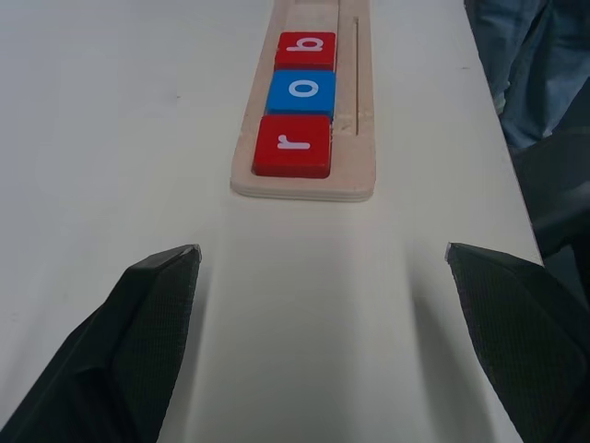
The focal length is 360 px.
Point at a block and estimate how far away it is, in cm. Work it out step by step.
Position in the image: (293, 143)
Edge pixels: (255, 147), (330, 147)
Apparent size = 330 - 255 = 75 px
Physical size ~ 3.1 cm
Depth = focal length * physical size / apparent size = 360 * 3.1 / 75 = 14.9 cm
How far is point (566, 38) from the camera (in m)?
0.861
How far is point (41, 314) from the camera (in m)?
0.126
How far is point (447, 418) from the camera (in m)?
0.102
